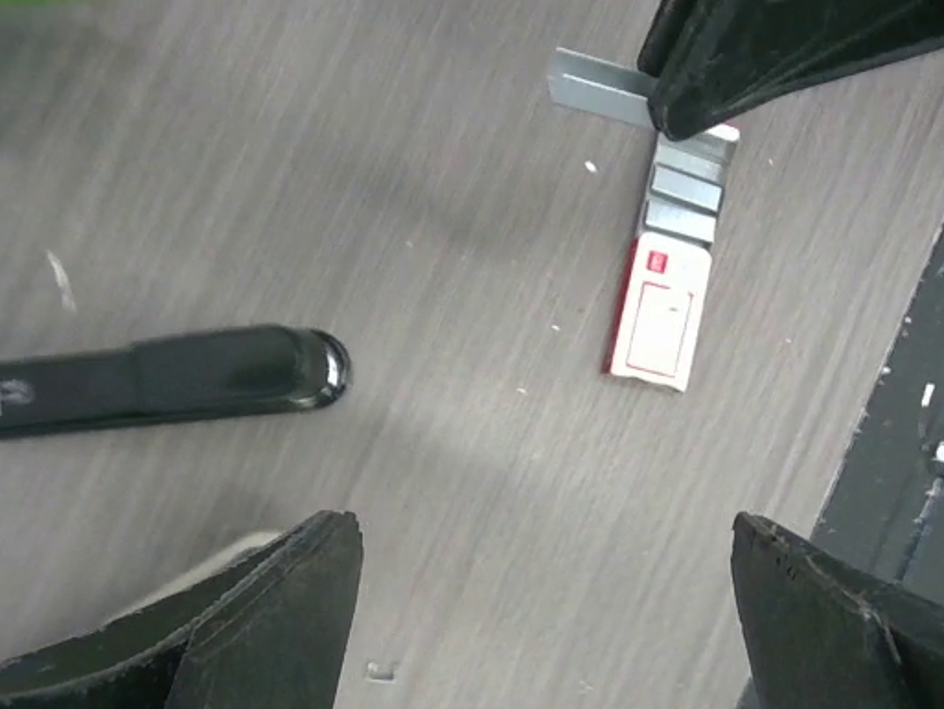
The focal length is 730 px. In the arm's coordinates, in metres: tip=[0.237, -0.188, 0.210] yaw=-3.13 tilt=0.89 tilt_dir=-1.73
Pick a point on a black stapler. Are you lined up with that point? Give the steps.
Black stapler: pixel (256, 371)
Going straight down, the gripper lands at: (462, 478)
Error right in the picture ≈ -0.080 m
Error up in the picture ≈ 0.043 m
Picture right, in the arm's axes = (cos(yaw), sin(yaw)) = (cos(-3.13), sin(-3.13)) = (-1.000, -0.012)
Picture up, in the arm's axes = (-sin(yaw), cos(yaw)) = (0.012, -1.000)
Move = error right × picture right + error up × picture up = -0.080 × (-1.000, -0.012) + 0.043 × (0.012, -1.000) = (0.081, -0.042) m
Goal = tip + move = (0.237, -0.188) + (0.081, -0.042) = (0.318, -0.230) m
Distance to move = √(0.081² + (-0.042)²) = 0.091 m
Lined up (within 0.02 m)? 0.091 ≥ 0.02, so no
